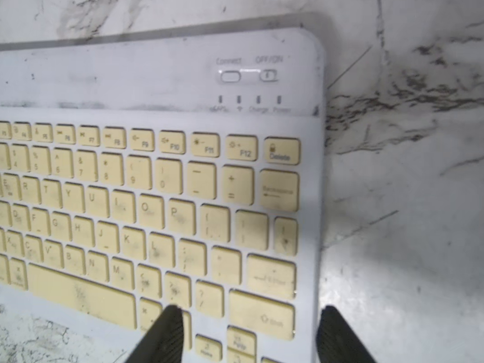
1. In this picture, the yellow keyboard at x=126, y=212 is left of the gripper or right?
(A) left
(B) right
A
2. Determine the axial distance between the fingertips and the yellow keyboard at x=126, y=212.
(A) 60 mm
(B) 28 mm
A
